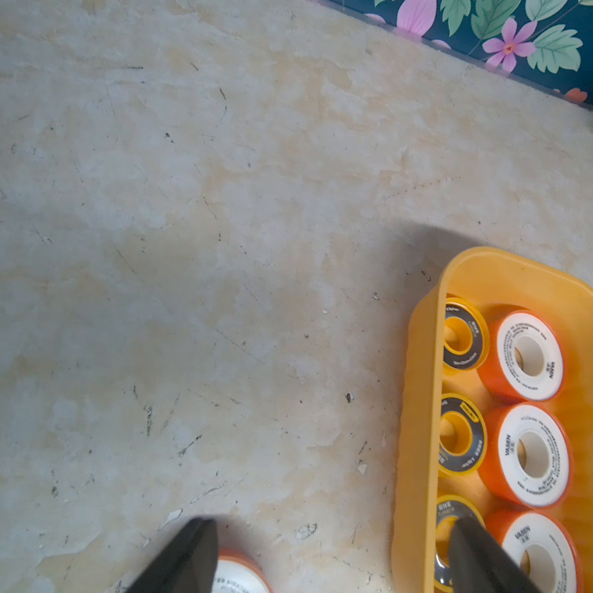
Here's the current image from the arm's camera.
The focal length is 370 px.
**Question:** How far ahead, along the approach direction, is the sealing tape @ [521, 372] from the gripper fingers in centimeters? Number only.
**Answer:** 17.0

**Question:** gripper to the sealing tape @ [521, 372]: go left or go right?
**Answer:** right

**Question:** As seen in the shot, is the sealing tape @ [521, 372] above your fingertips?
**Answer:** yes

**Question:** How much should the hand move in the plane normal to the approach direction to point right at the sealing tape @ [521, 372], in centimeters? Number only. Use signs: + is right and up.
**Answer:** (13.6, -6.6)

